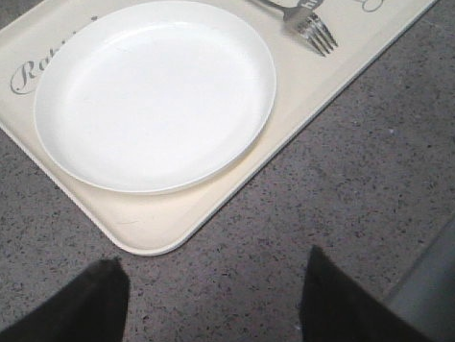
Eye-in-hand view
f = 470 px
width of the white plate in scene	0.183 meters
